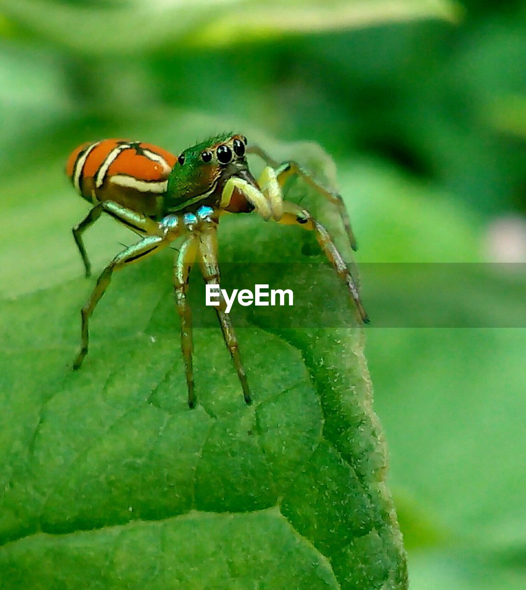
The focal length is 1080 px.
**Question:** How much is the distance from the spider @ x=189, y=216 to the spot at x=501, y=365? (Unit: m) Round it.
**Answer:** 0.02

**Question:** How much is the distance from the spot at x=242, y=442 to the spot at x=25, y=286? (Unit: m) Round it.
**Answer:** 0.01

**Question:** Is it more than 0.02 m from the camera to the spider @ x=189, y=216?
**Answer:** yes

**Question:** Can you tell how far the spot at x=501, y=365 is from the camera? (Unit: m) Round it.
**Answer:** 0.05

**Question:** How far away from the viewer does the spot at x=186, y=460 sit? (Unit: m) Round it.
**Answer:** 0.03

**Question:** Estimate how far from the lens the spot at x=25, y=286 is. (Unit: m) Round it.
**Answer:** 0.04

**Question:** What's the camera depth reading for the spot at x=242, y=442? (Unit: m) Round it.
**Answer:** 0.03

